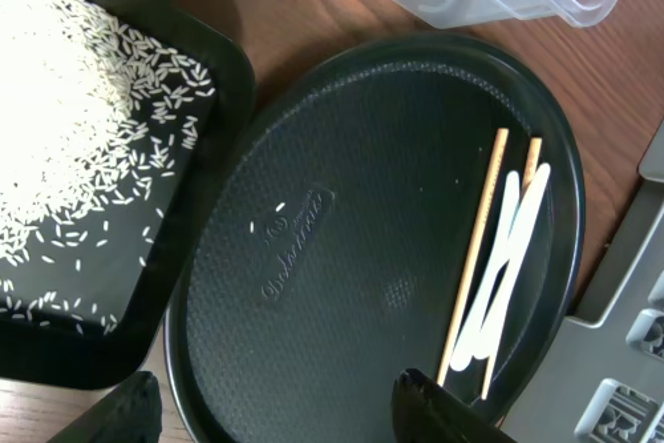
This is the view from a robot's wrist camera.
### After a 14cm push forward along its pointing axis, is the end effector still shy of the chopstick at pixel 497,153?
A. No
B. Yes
B

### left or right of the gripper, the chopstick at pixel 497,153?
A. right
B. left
A

